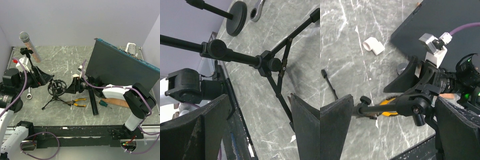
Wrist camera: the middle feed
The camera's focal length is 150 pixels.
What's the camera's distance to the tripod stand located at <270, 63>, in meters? 0.218 m
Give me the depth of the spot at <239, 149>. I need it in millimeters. 372 mm
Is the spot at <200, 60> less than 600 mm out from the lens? no
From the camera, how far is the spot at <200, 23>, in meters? 0.623 m
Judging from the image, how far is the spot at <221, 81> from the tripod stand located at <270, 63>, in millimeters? 283 mm
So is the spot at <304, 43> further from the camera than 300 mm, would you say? no
